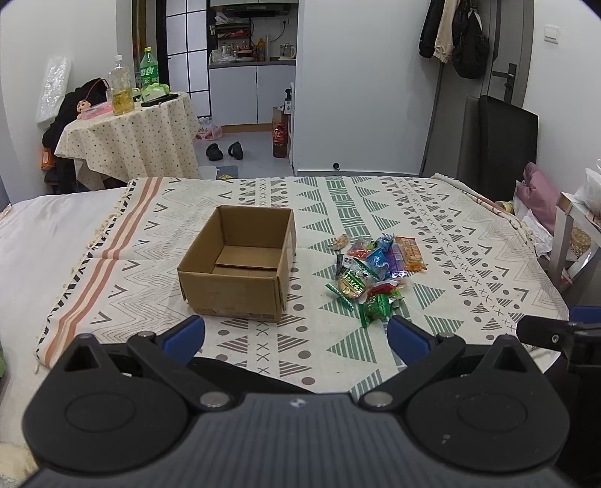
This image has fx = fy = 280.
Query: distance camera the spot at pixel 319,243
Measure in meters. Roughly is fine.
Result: 0.61 meters
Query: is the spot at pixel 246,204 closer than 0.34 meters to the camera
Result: no
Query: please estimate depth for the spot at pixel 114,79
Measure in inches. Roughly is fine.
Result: 26 inches
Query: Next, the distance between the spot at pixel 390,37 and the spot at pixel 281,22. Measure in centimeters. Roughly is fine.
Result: 180 centimeters
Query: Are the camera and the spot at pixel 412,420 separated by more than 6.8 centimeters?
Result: no
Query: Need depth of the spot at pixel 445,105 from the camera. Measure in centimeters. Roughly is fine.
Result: 143 centimeters
